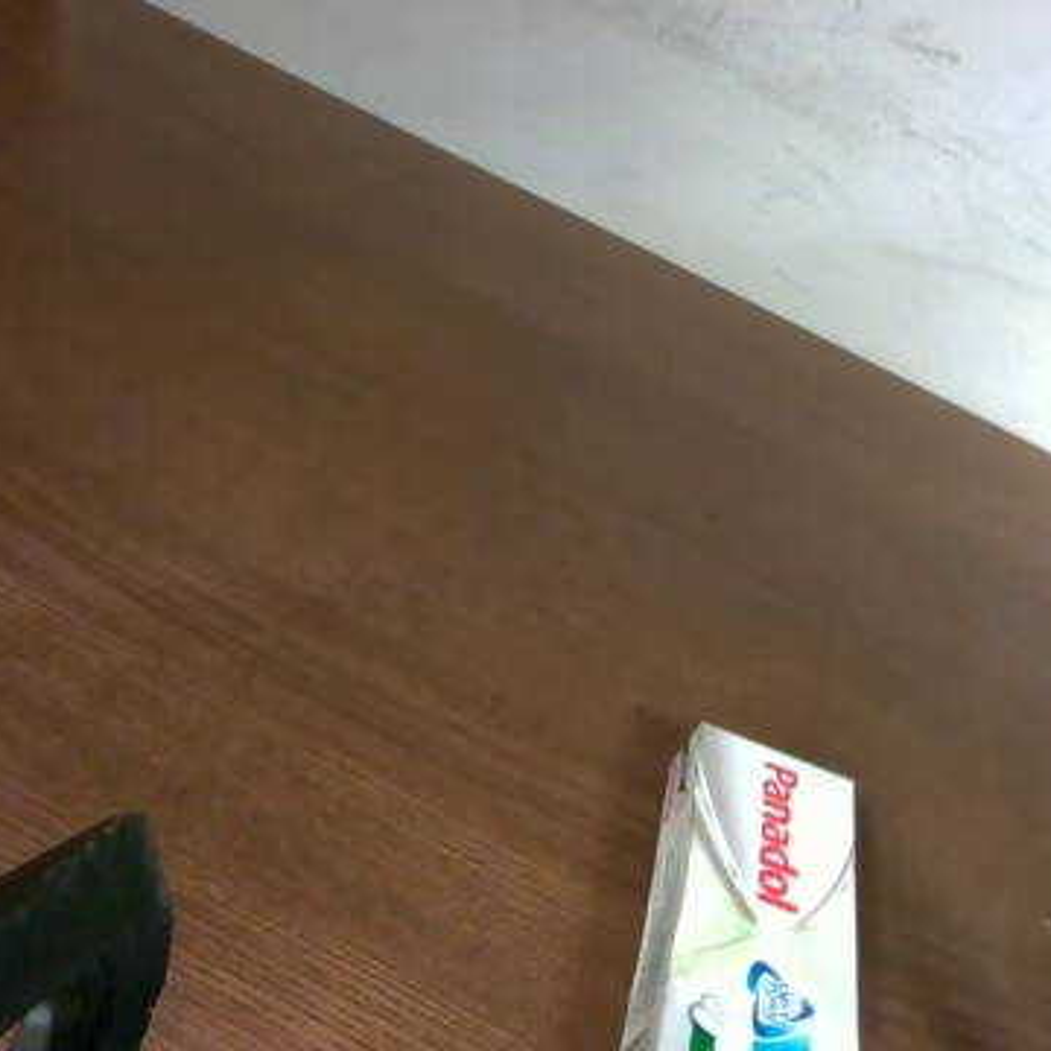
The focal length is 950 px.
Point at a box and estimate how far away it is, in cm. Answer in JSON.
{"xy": [742, 988], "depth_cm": 22.2}
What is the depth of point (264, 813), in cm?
24.2
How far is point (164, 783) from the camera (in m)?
0.238
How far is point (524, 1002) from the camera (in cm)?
22.9
